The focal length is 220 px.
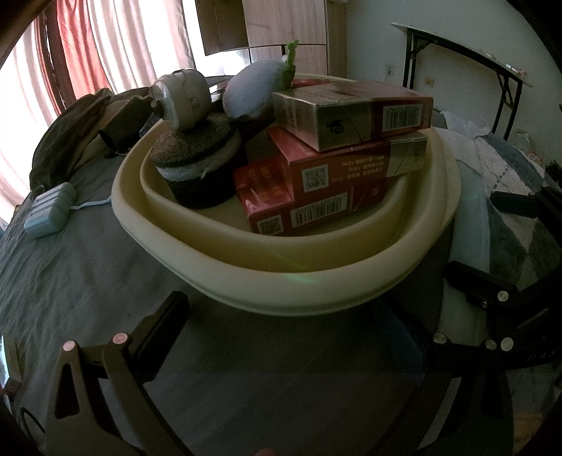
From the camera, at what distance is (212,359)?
0.308ft

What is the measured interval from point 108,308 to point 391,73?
2.127 metres

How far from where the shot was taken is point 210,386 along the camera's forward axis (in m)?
0.084

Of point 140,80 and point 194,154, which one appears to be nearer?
point 194,154

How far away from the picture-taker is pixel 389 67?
4.131 ft

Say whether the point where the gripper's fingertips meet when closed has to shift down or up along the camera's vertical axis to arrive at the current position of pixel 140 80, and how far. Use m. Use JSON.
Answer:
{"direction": "up", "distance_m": 1.204}

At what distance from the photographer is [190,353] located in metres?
0.096

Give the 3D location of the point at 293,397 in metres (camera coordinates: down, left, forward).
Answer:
(0.076, -0.007, 0.079)

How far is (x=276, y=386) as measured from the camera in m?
0.084

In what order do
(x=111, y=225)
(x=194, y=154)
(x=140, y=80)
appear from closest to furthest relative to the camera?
1. (x=194, y=154)
2. (x=111, y=225)
3. (x=140, y=80)

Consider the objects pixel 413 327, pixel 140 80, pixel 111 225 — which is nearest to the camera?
pixel 413 327

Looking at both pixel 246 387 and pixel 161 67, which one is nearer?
pixel 246 387

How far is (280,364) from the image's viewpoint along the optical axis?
91 mm

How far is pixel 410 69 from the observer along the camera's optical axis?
3.825ft

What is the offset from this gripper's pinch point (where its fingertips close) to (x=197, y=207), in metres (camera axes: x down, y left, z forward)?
(-0.051, 0.050, 0.000)

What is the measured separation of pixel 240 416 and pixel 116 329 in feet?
0.317

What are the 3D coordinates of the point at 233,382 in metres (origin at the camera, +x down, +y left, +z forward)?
(0.072, 0.022, 0.086)

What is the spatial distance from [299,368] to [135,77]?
1.909 meters

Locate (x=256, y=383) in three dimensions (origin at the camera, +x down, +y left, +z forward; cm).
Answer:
(7.1, 1.0, 8.5)

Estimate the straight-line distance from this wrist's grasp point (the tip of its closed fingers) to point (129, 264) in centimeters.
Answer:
11.5

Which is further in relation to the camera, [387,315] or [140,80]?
[140,80]

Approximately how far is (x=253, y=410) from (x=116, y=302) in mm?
116

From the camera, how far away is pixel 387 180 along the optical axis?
0.109m

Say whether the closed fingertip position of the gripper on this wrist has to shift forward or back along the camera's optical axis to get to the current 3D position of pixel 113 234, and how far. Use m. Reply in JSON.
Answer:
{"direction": "forward", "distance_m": 0.033}

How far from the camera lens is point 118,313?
0.113 m

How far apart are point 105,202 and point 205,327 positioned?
21.2 centimetres

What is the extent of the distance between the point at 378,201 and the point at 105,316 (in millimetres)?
196
